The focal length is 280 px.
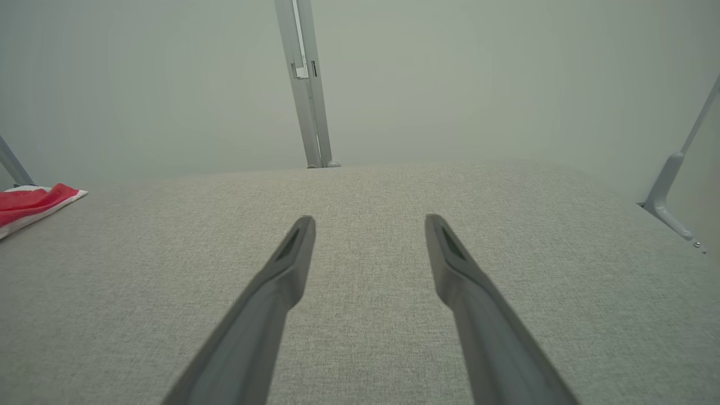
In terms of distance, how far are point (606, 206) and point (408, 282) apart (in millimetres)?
287

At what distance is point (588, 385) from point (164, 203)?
0.495m

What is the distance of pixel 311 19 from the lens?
613 millimetres

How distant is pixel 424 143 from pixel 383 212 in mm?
480

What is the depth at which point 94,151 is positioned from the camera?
30.76 inches

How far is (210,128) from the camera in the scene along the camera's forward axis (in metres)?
0.738

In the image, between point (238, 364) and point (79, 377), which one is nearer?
point (238, 364)

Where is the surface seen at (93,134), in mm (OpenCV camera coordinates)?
(-754, -190, 754)

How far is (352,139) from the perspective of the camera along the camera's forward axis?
75.8cm

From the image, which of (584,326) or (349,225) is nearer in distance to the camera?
(584,326)

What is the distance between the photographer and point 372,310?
224 mm

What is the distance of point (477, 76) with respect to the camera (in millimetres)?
664

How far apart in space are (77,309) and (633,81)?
1.109 m

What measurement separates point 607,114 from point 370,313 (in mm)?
866

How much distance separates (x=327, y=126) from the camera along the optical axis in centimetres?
74.1

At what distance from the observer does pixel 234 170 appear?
797 millimetres

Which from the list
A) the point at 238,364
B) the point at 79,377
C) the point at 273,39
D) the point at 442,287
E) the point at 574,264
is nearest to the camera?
the point at 238,364

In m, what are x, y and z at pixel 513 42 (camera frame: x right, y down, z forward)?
(0.354, -0.366, 0.625)

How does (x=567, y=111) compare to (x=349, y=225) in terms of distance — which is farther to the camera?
(x=567, y=111)

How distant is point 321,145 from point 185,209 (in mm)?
449

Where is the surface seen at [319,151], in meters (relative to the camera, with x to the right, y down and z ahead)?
(-0.111, -0.140, 0.777)

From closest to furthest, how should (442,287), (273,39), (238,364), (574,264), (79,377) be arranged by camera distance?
(238,364), (442,287), (79,377), (574,264), (273,39)

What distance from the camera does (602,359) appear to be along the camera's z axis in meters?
0.185
